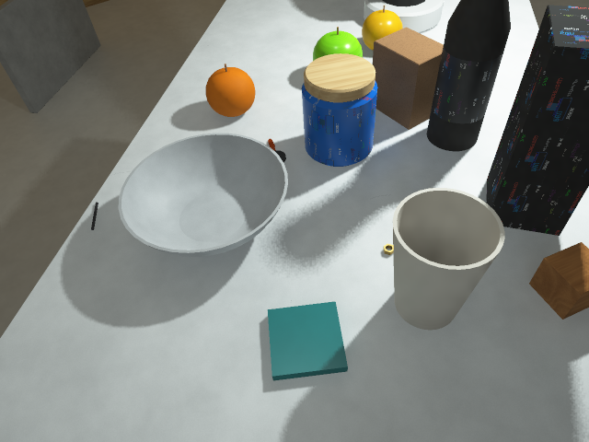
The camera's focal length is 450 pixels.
Input: I'd like to know which is nearer the camera: point 274,321 or the jar at pixel 339,109.
Output: Point 274,321.
Input: Of the two, the bowl at pixel 203,194 and the block at pixel 564,280, which is closest to the camera?
Output: The block.
Input: In this photo, does the tile at pixel 306,341 lie less than 70 centimetres from the point the shot was taken from? True or false?
Output: True.
Input: How much further from the lens than point 92,397 is point 482,180?
Output: Approx. 13.3 centimetres.
Input: Estimate the distance that separates the block at pixel 564,280 and the tile at pixel 306,341.
Output: Approx. 21.6 centimetres.
Input: Point 291,117 or point 513,15, which one's closer?
Output: Point 291,117.
